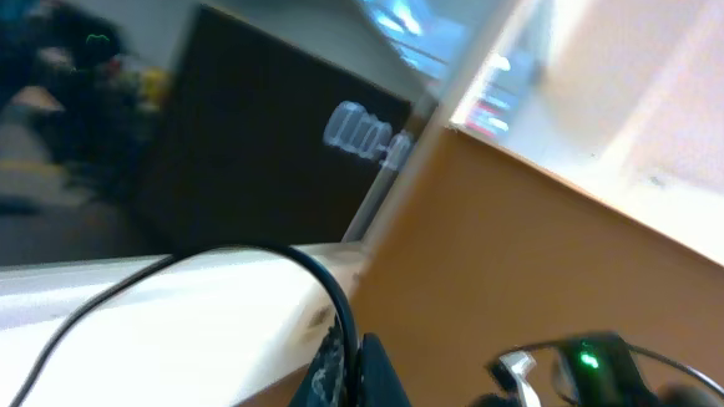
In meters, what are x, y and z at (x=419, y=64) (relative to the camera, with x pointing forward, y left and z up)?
(0.930, -0.131, 0.319)

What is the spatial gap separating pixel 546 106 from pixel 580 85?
9.1cm

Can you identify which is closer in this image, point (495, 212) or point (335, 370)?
point (335, 370)

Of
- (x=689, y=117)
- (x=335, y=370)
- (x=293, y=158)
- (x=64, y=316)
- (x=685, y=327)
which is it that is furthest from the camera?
(x=689, y=117)

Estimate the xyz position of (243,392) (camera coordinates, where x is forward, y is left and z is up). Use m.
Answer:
(0.866, 0.257, -0.411)

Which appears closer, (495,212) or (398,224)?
(495,212)

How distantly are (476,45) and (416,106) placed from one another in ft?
0.685

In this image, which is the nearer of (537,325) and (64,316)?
(64,316)

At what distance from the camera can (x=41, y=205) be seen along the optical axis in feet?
1.486

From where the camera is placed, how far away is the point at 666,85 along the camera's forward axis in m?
0.951

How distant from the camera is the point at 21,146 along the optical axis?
41.6cm

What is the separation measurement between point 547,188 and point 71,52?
3.033 feet

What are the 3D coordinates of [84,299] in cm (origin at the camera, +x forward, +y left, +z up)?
(49.6, 34.6, -11.9)

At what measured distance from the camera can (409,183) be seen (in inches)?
43.43

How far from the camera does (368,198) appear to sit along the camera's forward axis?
102.2 centimetres

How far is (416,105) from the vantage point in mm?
1002

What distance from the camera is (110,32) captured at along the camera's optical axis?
0.434 meters

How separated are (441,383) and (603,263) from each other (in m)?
0.490

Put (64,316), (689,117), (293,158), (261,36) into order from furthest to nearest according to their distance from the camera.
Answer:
(689,117)
(293,158)
(261,36)
(64,316)

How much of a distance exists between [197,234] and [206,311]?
0.130 m

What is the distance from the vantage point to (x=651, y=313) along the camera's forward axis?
84.9 centimetres

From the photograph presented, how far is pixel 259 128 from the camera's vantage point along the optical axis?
65.4 centimetres

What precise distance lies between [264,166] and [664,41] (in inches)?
38.04
